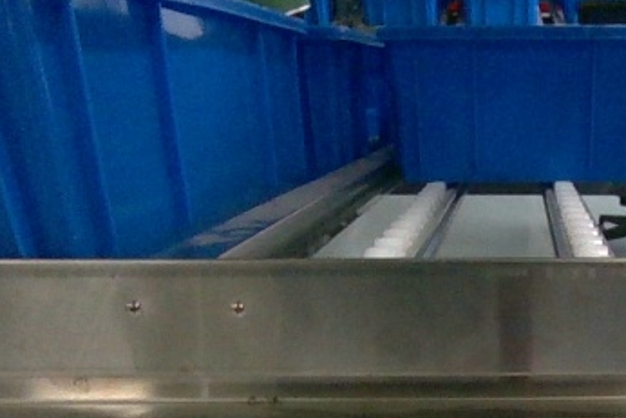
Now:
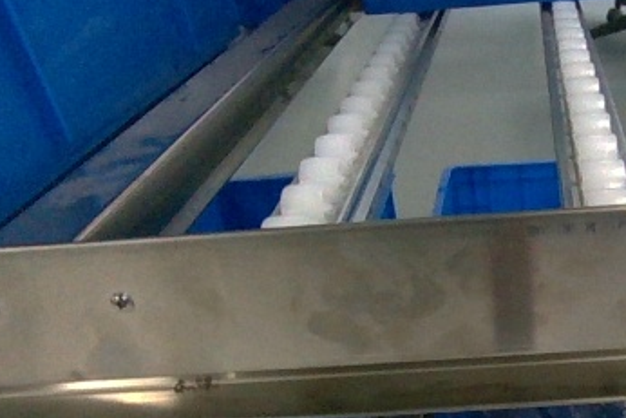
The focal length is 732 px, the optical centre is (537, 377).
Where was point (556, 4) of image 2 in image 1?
[557, 183]
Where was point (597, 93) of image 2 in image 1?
[592, 229]
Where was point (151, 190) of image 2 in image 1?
[254, 251]
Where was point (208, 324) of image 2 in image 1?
[298, 331]
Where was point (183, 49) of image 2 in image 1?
[265, 184]
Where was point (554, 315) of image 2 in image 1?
[560, 340]
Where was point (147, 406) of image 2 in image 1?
[232, 401]
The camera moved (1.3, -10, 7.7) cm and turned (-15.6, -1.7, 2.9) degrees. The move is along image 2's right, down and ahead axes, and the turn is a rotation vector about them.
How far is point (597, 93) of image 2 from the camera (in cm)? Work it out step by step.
Same point in image 1: (592, 229)
Lens distortion: small
Corrected for the turn = (592, 229) rotated by (15.6, 1.7, -2.9) degrees = (607, -1)
Disparity in y = -1 − 93 = -94 px
Pixels from centre = -1 − 377 = -378 px
Depth = (focal length × move down − pixels from centre × move ahead) / disparity = (732 × (-10) − (-378) × 7.7) / (-94) = (-7320 − (-2910.6)) / (-94) = -4409.4 / (-94) = 46.9 cm
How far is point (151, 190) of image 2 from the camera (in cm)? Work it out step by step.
Same point in image 1: (254, 251)
Lens distortion: small
Corrected for the turn = (254, 251) rotated by (15.6, 1.7, -2.9) degrees = (244, 49)
Disparity in y = 49 − 190 = -141 px
Pixels from centre = 49 − 377 = -328 px
Depth = (focal length × move down − pixels from centre × move ahead) / disparity = (732 × (-10) − (-328) × 7.7) / (-141) = (-7320 − (-2525.6)) / (-141) = -4794.4 / (-141) = 34.0 cm
